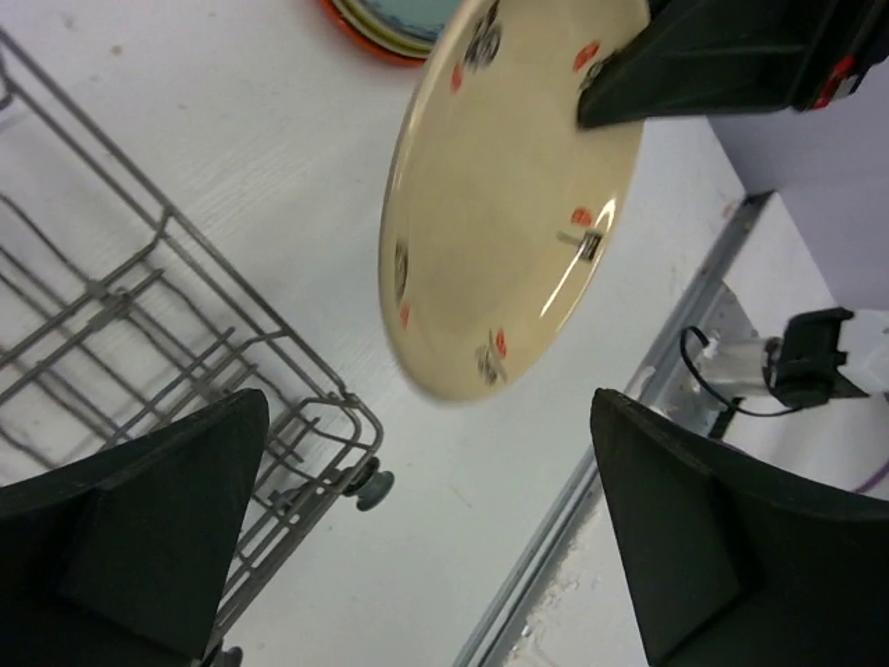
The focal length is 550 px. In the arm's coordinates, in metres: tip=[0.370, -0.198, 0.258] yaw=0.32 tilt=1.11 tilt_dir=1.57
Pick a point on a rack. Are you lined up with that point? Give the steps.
Rack: at (131, 334)
Where the gripper would land if lowered straight down: (238, 408)
Error right in the picture ≈ -0.066 m
Error up in the picture ≈ 0.045 m
Picture right, in the arm's axes = (cos(yaw), sin(yaw)) = (cos(0.32), sin(0.32)) = (0.949, 0.315)
Picture up, in the arm's axes = (-sin(yaw), cos(yaw)) = (-0.315, 0.949)
Move = error right × picture right + error up × picture up = -0.066 × (0.949, 0.315) + 0.045 × (-0.315, 0.949) = (-0.077, 0.022) m
Target = tip + move = (0.370, -0.198) + (-0.077, 0.022) = (0.293, -0.176) m
Distance to move = √((-0.077)² + 0.022²) = 0.080 m
Lined up (within 0.02 m)? 0.080 ≥ 0.02, so no
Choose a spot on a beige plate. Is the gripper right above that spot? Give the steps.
Beige plate: at (504, 198)
Where the gripper would land if lowered straight down: (238, 408)
Error right in the picture ≈ 0.046 m
Error up in the picture ≈ 0.076 m
Picture right, in the arm's axes = (cos(yaw), sin(yaw)) = (cos(0.32), sin(0.32)) = (0.949, 0.315)
Picture up, in the arm's axes = (-sin(yaw), cos(yaw)) = (-0.315, 0.949)
Move = error right × picture right + error up × picture up = 0.046 × (0.949, 0.315) + 0.076 × (-0.315, 0.949) = (0.020, 0.087) m
Target = tip + move = (0.370, -0.198) + (0.020, 0.087) = (0.390, -0.111) m
Distance to move = √(0.020² + 0.087²) = 0.089 m
Lined up (within 0.02 m)? 0.089 ≥ 0.02, so no
